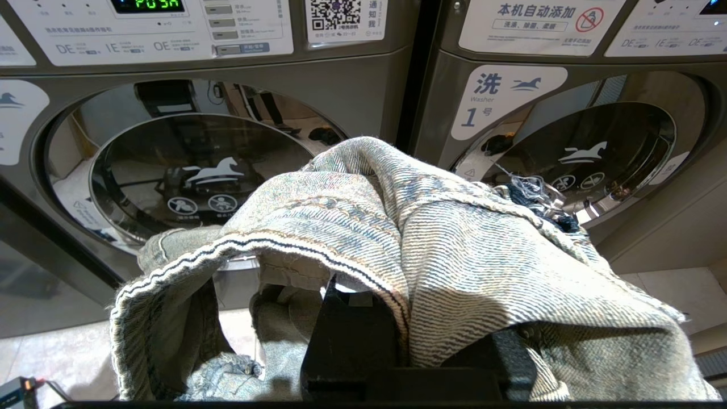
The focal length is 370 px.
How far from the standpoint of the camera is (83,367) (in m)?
1.021

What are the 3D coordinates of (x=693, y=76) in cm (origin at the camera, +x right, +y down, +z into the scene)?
(51.5, -20.2, 57.5)

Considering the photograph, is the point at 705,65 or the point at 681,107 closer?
the point at 705,65

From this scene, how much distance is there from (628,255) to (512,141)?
78.4cm

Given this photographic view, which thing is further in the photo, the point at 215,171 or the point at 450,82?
the point at 215,171

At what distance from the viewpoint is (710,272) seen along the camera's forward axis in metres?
1.315

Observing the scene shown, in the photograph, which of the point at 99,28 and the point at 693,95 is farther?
the point at 693,95

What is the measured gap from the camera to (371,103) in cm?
57.0

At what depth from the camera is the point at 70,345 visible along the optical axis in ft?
3.447

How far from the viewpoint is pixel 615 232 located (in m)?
1.113

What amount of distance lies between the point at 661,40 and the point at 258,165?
62.7 cm

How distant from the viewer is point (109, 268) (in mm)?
903

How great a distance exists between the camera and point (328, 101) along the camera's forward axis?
54.9cm

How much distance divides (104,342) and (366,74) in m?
1.086

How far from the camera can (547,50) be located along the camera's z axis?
499 millimetres

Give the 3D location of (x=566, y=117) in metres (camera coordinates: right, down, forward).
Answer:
(0.341, -0.148, 0.624)

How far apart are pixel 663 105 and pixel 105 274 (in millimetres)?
1272
